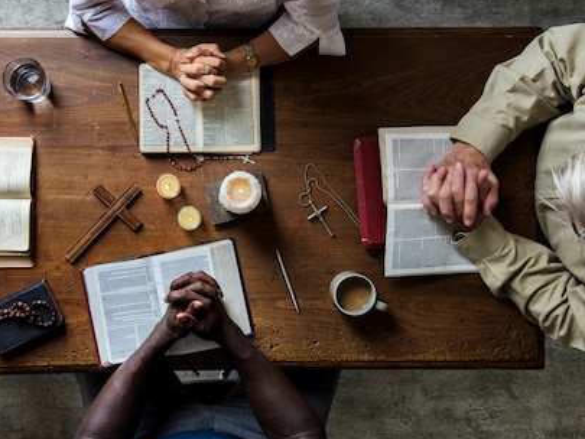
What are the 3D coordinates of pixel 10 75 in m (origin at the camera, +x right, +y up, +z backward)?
(-0.75, 0.38, -1.64)

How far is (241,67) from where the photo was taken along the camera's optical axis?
1722 millimetres

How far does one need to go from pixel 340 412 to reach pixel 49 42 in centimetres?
177

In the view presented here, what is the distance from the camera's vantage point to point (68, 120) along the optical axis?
5.52ft

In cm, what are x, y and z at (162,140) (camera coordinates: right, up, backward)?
(-35, 21, -169)

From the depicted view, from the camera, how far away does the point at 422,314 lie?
1758mm

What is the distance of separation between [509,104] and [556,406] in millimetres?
1516

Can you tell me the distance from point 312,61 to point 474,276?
74 cm

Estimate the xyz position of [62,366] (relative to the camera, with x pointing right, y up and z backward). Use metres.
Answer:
(-0.61, -0.39, -1.65)

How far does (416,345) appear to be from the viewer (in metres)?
1.75

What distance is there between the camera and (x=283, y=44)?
5.61 ft

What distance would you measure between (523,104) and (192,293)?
99 centimetres

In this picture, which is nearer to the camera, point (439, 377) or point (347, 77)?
point (347, 77)

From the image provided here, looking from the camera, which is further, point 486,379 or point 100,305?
point 486,379

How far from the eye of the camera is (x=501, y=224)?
70.5 inches

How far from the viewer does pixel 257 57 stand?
171cm

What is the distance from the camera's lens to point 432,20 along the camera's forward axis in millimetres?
2643

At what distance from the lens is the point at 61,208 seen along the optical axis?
1.67m

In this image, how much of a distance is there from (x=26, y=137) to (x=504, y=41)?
1.35 metres

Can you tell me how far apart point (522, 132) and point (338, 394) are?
1.31m
